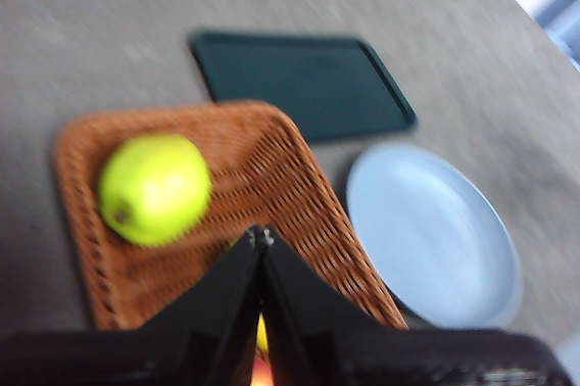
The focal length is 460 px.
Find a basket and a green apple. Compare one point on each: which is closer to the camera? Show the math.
Basket: pixel (268, 177), depth ≈ 41.1 cm
Green apple: pixel (154, 182), depth ≈ 29.6 cm
Comparison: 29.6 < 41.1
Closer to the camera: green apple
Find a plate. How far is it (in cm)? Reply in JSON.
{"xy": [438, 243], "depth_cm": 48.2}
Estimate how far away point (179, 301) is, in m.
0.088
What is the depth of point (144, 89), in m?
0.446
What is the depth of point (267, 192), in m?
0.409
